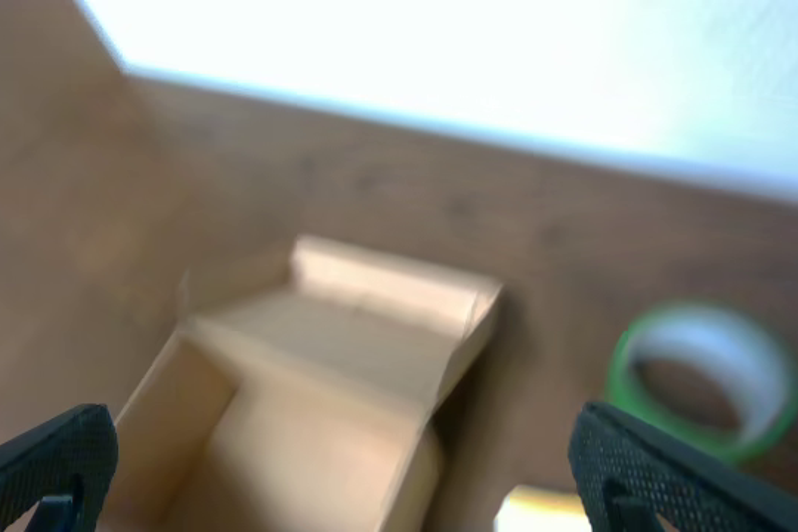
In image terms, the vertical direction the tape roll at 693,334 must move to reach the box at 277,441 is down.
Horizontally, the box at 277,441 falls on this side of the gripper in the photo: left
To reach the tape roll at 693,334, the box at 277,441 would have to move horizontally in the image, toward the right.
